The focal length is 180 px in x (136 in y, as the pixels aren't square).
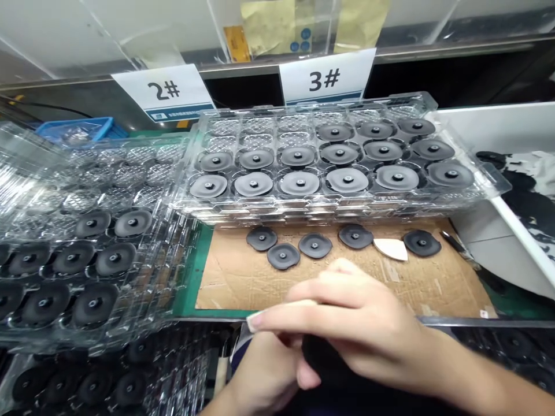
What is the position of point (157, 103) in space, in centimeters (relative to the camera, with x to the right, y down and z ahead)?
(-33.4, -38.6, 50.4)

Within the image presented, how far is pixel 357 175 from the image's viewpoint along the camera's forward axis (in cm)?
27.8

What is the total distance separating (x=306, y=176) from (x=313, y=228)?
16.4 centimetres

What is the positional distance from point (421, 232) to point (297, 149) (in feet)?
1.063

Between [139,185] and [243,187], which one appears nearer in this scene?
[243,187]

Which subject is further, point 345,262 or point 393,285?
point 393,285

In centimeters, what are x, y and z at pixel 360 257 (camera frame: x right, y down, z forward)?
(16.2, 12.9, 34.6)

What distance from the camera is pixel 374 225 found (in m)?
0.379

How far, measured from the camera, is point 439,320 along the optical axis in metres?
0.291

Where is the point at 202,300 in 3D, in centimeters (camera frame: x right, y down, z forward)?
(-13.6, 22.5, 33.0)

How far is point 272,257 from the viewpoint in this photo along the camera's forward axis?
35.0 centimetres

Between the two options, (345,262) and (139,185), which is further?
(139,185)

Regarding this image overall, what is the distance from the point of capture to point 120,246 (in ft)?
0.931

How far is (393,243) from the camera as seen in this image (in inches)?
13.53

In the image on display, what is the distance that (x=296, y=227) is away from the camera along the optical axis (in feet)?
1.262

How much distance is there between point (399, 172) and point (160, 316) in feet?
1.575

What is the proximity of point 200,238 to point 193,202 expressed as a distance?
0.433ft

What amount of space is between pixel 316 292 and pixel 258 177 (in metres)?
0.237

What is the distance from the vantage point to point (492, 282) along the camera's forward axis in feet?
0.991

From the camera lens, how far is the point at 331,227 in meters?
0.384

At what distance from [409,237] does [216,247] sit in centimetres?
39.2
